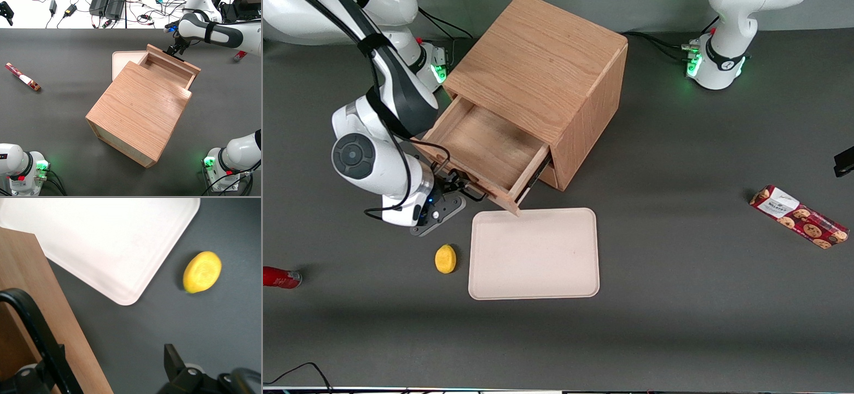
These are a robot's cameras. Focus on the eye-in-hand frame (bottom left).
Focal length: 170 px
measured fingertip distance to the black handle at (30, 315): 0.080 meters
